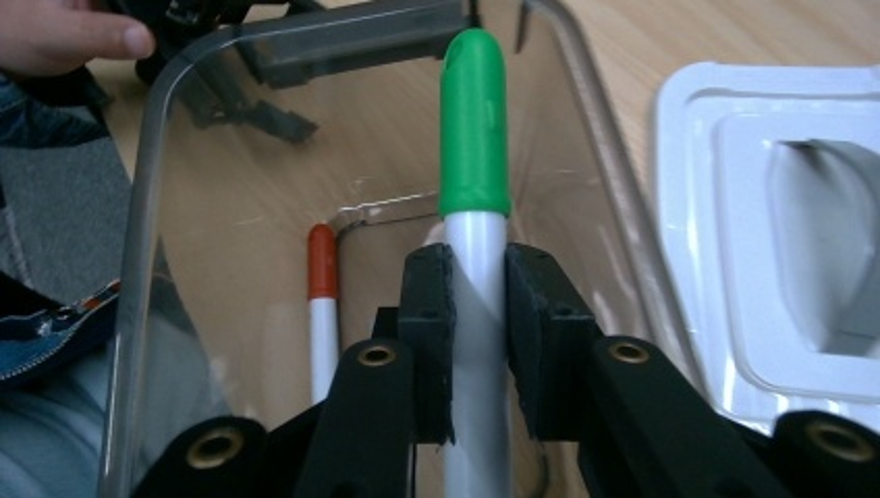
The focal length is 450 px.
Hey, can you tell me whether the green-capped marker at (476, 133) is closer to the camera or farther from it than the lid?
Answer: closer
Measured from the camera, is the lid closer or farther than the box at (146, 239)?
Answer: farther
Judging by the photo, is the green-capped marker at (476, 133) more to the left or more to the right than the box at (146, 239)?
Answer: right
Is the orange-capped marker at (322, 301) to the left or right of the lid in the image?
Answer: left
